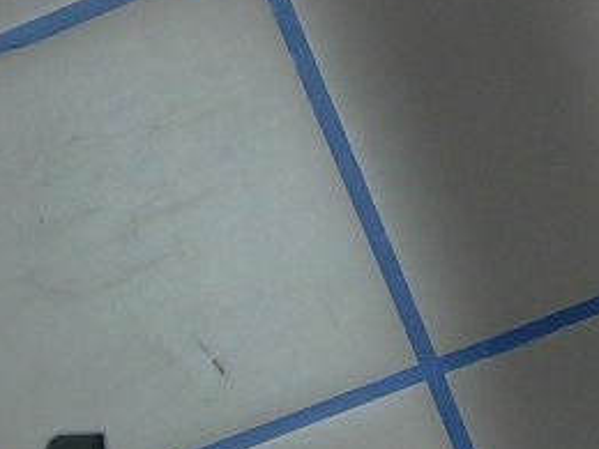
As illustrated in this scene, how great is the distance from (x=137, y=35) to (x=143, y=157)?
0.059m

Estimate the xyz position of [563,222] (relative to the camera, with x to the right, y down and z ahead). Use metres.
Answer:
(0.132, -0.001, 0.536)

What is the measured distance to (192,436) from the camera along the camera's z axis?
22.55 inches

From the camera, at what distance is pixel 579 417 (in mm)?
571

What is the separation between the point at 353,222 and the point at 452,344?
0.085 m

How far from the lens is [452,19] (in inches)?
19.84

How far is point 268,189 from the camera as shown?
530 mm

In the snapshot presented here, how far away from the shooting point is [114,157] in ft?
1.721

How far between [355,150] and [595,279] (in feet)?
0.462

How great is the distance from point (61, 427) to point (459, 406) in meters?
0.209

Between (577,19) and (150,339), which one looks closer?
(577,19)

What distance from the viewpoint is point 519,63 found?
0.511 metres

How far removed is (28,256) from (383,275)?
0.582 ft

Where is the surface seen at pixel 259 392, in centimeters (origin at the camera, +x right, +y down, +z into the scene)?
(-2.1, 8.7, 56.5)

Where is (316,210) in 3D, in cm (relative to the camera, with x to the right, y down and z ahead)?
(0.9, -0.7, 53.4)

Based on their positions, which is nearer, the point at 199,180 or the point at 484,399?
the point at 199,180

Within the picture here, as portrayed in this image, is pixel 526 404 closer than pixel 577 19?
No

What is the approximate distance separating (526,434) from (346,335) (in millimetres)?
112

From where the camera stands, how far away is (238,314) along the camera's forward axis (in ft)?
1.808

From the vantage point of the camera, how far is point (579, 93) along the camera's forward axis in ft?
1.691

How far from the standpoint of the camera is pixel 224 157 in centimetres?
52.5
